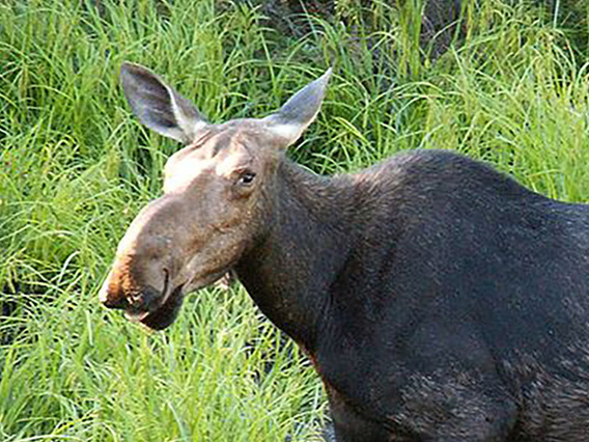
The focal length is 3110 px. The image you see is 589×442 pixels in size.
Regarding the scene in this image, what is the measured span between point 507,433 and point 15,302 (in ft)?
14.9

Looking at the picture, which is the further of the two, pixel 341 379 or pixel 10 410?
pixel 10 410

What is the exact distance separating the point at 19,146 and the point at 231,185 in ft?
18.7

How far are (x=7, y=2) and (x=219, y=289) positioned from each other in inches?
161

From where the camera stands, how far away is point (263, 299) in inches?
421

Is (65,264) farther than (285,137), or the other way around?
(65,264)

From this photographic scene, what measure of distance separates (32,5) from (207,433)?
570 cm

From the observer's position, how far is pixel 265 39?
17681 millimetres

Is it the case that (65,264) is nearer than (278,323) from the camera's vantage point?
No

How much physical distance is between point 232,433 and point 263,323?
2.05m

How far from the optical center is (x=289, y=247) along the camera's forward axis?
1052 centimetres

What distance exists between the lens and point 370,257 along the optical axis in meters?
10.7

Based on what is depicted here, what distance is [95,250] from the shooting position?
46.8 feet

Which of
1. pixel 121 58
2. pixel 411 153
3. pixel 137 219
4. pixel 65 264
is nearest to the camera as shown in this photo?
pixel 137 219

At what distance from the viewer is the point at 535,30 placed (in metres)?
16.8

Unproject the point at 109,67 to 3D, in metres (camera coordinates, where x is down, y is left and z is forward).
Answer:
(-0.80, 0.96, 16.15)

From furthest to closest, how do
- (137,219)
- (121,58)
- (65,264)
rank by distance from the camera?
1. (121,58)
2. (65,264)
3. (137,219)

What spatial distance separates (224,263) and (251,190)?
26 cm

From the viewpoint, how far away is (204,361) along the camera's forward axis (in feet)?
39.7

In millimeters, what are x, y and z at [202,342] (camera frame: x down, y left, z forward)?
(491, 370, 12509)

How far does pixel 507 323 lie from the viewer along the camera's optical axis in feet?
34.1

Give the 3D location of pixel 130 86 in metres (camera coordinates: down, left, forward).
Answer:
(-0.48, 0.59, 11.08)

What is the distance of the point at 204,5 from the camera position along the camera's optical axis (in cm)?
1668
